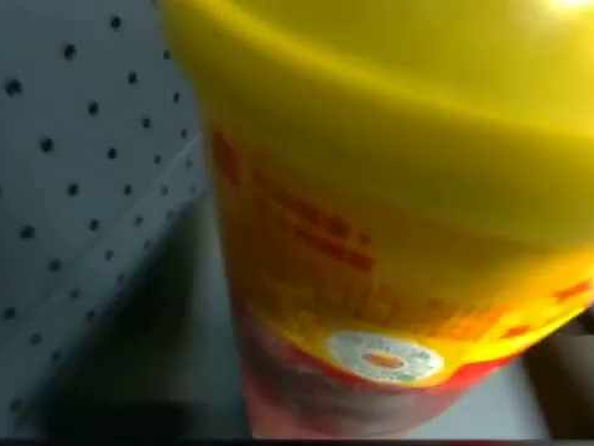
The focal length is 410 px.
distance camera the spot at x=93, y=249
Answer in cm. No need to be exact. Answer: Roughly 21 centimeters from the viewpoint.
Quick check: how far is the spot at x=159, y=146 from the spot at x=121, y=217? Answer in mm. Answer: Straight line: 44 millimeters.
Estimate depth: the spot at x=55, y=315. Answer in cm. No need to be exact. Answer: About 20 centimeters from the camera.
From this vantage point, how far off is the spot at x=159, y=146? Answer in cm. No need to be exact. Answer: I'd say 23 centimeters.
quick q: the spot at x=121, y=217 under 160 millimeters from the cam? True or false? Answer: false
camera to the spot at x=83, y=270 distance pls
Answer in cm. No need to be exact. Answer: 21 centimeters from the camera.
